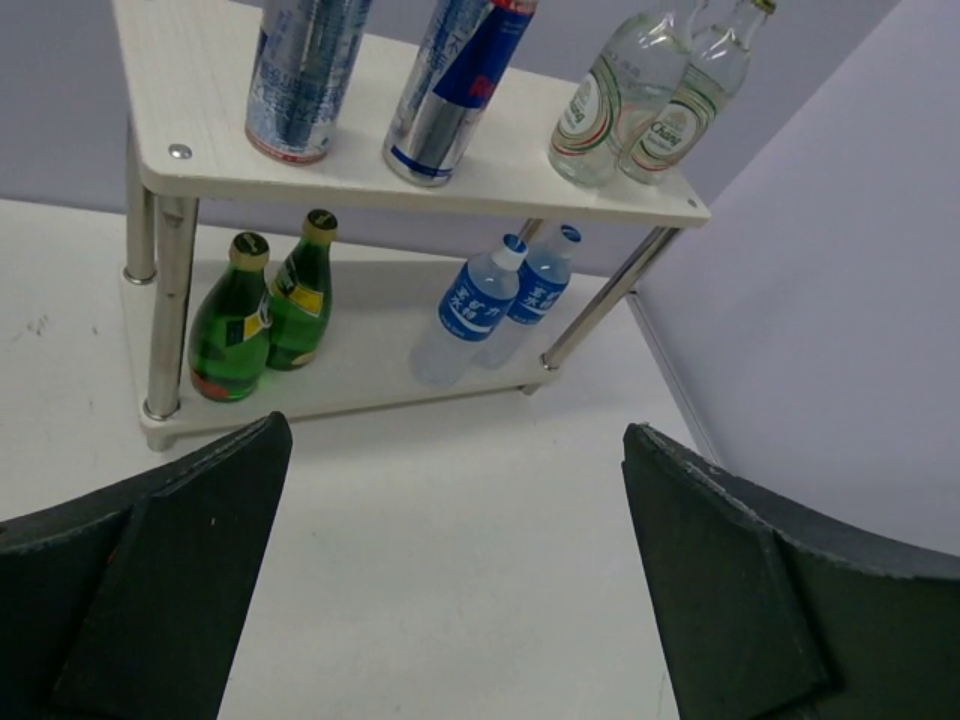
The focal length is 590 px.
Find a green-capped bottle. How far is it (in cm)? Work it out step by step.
Pixel: (228, 333)
Opposite edges: (197, 314), (270, 319)
Apparent size = √((270 − 197)² + (319 − 314)²) = 73 px
Physical size ≈ 5.9 cm
Depth = focal length × physical size ÷ apparent size = 590 × 5.9 ÷ 73 = 47.7 cm
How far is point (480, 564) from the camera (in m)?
0.645
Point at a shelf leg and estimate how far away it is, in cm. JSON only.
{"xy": [654, 243], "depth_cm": 60.9}
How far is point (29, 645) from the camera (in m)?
0.065
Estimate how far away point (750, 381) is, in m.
0.938
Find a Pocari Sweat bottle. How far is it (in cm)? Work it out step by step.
Pixel: (474, 303)
Opposite edges: (445, 294), (495, 326)
Apparent size = √((495 − 445)² + (326 − 294)²) = 59 px
Physical size ≈ 6.0 cm
Depth = focal length × physical size ÷ apparent size = 590 × 6.0 ÷ 59 = 60.0 cm
